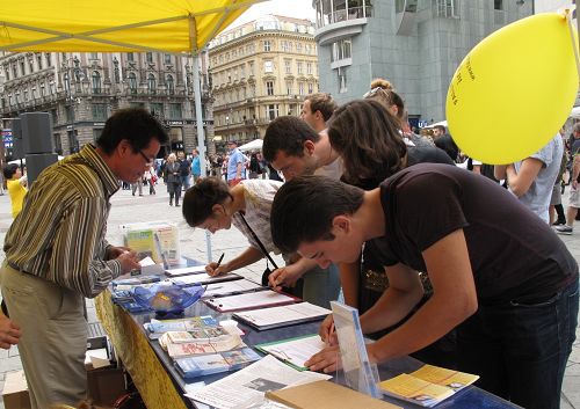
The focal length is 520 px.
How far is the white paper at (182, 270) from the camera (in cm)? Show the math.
Opposite edges: (164, 273), (205, 268)
Actual size ≈ 24.4 cm
Size in pixels = √((205 - 164)² + (273 - 268)²) = 41 px
Depth = focal length × actual size / size in pixels = 520 × 24.4 / 41 = 309.5 cm
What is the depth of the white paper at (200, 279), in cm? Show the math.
Opposite edges: (170, 281), (239, 275)
Actual size ≈ 38.2 cm
Size in pixels = √((239 - 170)² + (281 - 275)²) = 69 px
Depth = focal length × actual size / size in pixels = 520 × 38.2 / 69 = 287.9 cm
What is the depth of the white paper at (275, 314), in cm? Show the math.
Opposite edges: (244, 322), (326, 308)
Actual size ≈ 32.1 cm
Size in pixels = √((326 - 244)² + (322 - 308)²) = 83 px
Depth = focal length × actual size / size in pixels = 520 × 32.1 / 83 = 201.1 cm
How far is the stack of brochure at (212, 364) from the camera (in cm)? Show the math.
Opposite edges: (177, 370), (260, 356)
Actual size ≈ 25.0 cm
Size in pixels = √((260 - 177)² + (370 - 356)²) = 84 px
Depth = focal length × actual size / size in pixels = 520 × 25.0 / 84 = 154.8 cm
